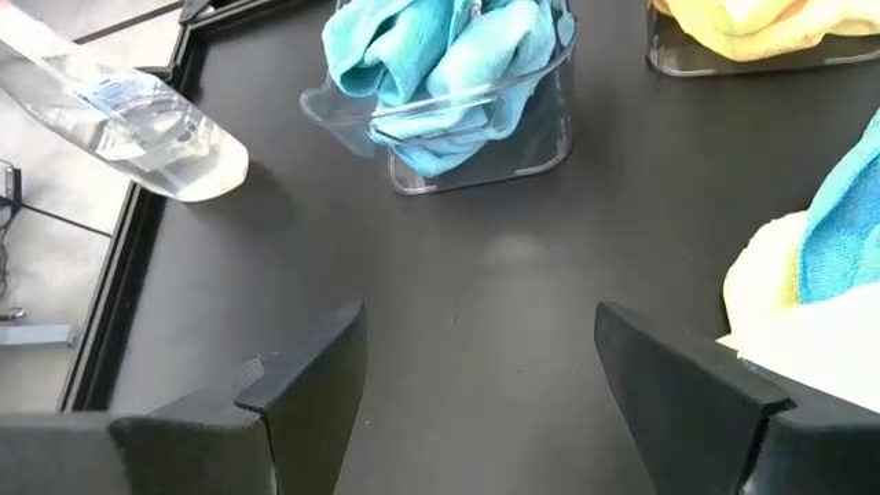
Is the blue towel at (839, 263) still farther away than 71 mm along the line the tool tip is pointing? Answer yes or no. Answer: Yes
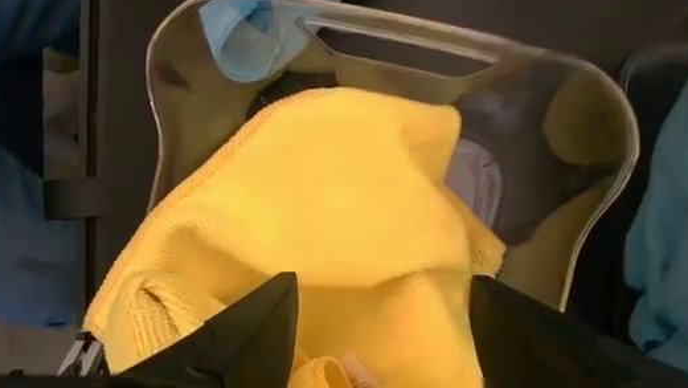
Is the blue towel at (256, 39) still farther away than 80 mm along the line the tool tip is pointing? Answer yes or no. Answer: Yes
